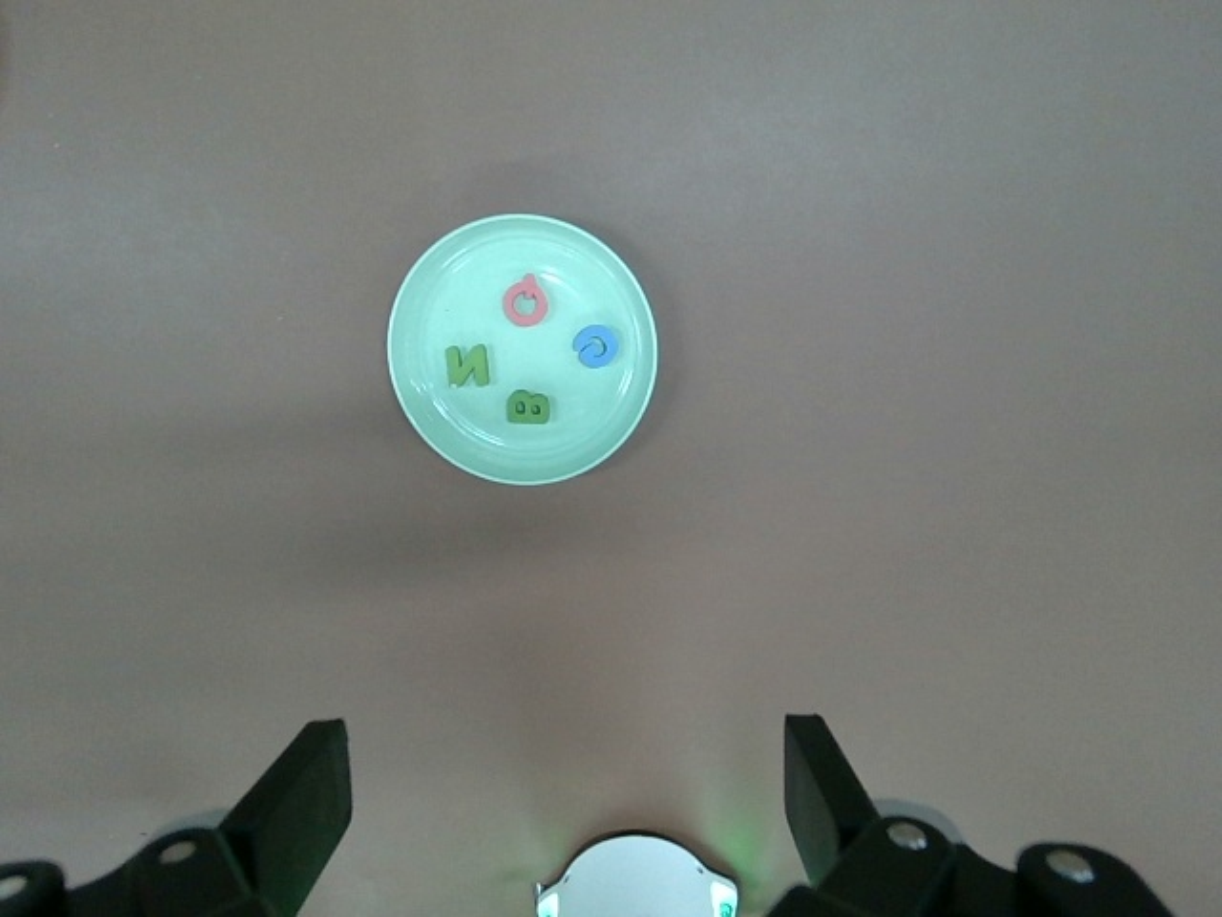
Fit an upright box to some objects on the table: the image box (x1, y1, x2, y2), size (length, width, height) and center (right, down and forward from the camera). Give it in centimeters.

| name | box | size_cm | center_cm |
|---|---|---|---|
| mint green plate | [388, 214, 657, 485] | [19.3, 19.3, 2.0] | [-6.5, -7.9, 55.7] |

